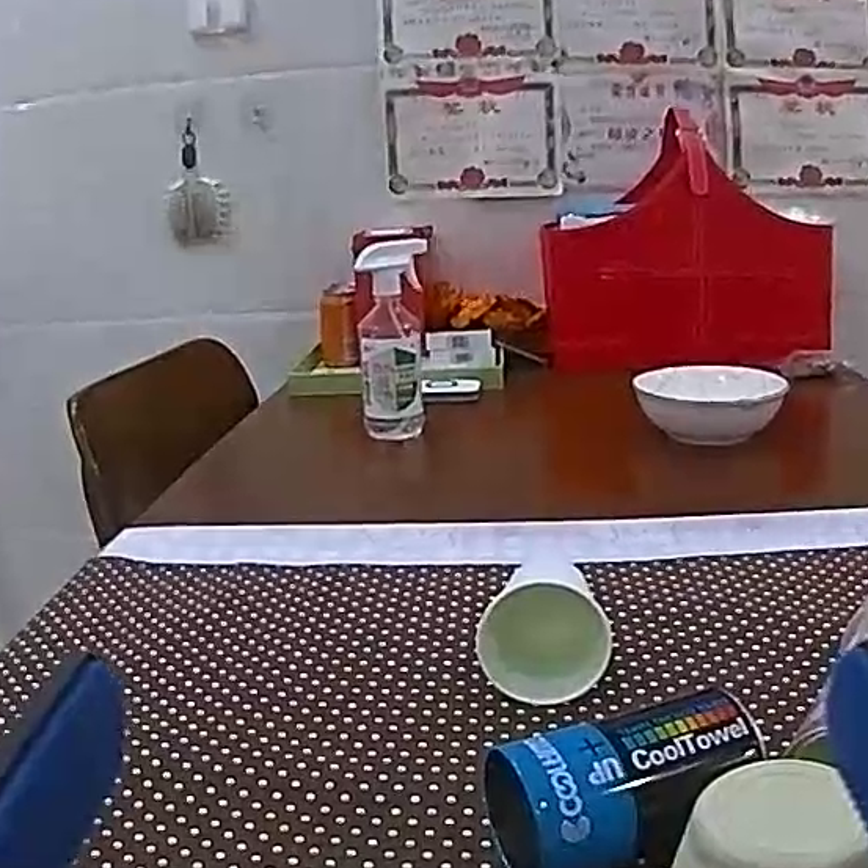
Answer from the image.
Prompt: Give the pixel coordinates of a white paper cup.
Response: (543, 634)

